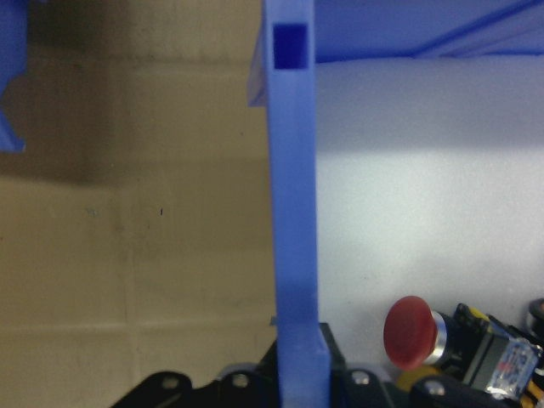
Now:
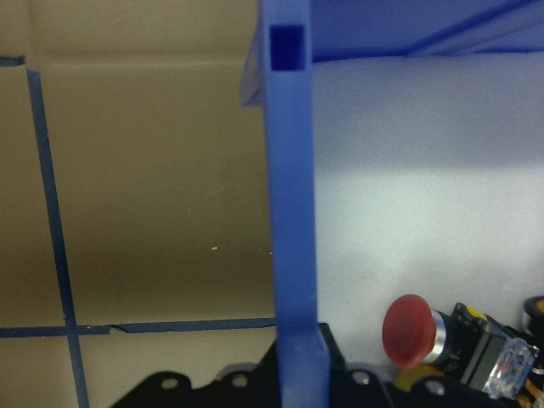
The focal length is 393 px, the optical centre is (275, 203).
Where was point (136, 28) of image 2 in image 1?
out of view
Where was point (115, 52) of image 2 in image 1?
out of view
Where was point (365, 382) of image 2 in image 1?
on the gripper
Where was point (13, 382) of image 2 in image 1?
out of view
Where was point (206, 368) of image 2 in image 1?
out of view
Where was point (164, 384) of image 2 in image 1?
on the gripper
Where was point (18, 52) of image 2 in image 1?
out of view
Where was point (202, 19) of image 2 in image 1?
[20, 305]
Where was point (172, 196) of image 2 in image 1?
out of view
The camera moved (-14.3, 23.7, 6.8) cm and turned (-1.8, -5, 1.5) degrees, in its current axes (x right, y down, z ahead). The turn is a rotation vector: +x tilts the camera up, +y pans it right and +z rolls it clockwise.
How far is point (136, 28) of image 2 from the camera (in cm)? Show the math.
Match in image 1: out of view, so can't triangulate
Depth by eye: about 31.5 cm
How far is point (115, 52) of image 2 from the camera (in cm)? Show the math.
Match in image 1: out of view, so can't triangulate
Depth by eye: about 31.8 cm
